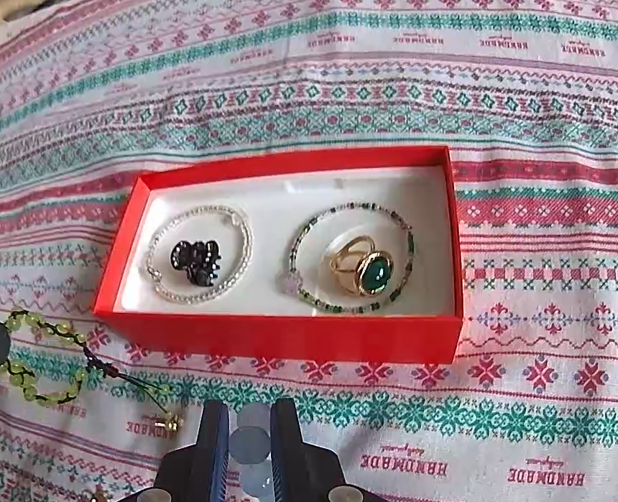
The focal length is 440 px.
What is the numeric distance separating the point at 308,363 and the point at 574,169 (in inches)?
8.00

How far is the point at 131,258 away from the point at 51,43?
427 millimetres

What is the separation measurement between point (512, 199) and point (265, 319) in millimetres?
167

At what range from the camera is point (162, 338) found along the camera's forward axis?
0.230 meters

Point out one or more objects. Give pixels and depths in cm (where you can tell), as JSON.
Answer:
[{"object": "green bead bracelet", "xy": [42, 372]}, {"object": "red box", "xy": [279, 333], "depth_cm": 20.1}, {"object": "pearl bracelet", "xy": [240, 235]}, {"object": "black hair clip", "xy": [197, 258], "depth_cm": 21.8}, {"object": "dark beaded bracelet", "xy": [300, 240]}, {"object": "gold ring", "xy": [362, 265]}]

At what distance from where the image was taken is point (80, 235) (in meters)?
0.296

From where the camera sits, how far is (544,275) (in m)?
0.220

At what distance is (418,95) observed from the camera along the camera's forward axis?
29.7 centimetres

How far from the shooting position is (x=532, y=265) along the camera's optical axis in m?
0.225

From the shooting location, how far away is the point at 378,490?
7.27 inches

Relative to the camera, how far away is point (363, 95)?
0.306 metres

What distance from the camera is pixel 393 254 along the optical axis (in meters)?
0.213

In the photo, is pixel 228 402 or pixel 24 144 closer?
pixel 228 402

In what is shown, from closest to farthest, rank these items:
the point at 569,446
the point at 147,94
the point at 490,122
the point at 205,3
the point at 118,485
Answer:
the point at 569,446, the point at 118,485, the point at 490,122, the point at 147,94, the point at 205,3

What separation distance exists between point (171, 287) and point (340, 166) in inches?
4.45

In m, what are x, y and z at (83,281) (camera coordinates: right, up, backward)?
(-0.154, -0.019, -0.274)

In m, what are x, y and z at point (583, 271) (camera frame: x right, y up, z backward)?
(0.153, -0.006, -0.211)

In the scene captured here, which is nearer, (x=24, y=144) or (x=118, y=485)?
(x=118, y=485)
